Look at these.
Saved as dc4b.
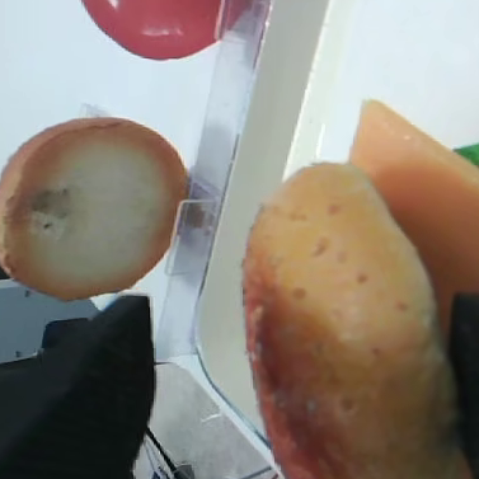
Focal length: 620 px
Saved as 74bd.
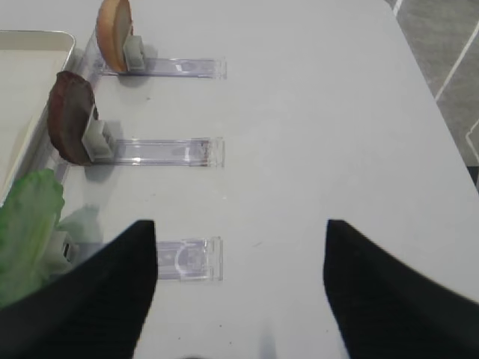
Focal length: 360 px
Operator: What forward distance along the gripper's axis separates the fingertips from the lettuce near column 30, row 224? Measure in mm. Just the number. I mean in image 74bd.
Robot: 132
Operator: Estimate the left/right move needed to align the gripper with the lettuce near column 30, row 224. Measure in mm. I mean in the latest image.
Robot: left by 154
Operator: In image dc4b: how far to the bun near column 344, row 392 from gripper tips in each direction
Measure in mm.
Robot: right by 8; down by 0; back by 17
